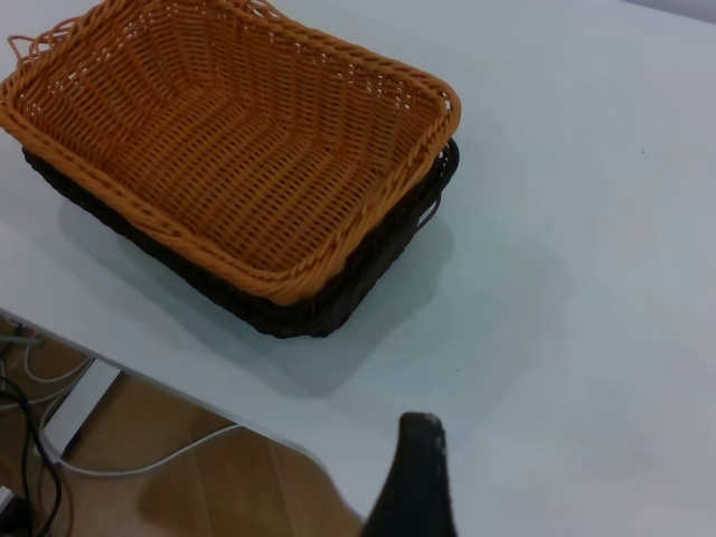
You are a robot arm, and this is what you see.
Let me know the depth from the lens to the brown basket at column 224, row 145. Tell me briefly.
Looks like 22.5 inches.
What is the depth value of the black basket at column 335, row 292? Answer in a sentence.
That's 16.3 inches.
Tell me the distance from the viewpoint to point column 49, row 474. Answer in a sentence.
Its depth is about 46.0 inches.
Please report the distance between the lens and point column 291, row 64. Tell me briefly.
Roughly 20.8 inches.
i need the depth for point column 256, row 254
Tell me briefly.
Approximately 20.4 inches.
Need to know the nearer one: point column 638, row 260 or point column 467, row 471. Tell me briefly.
point column 467, row 471
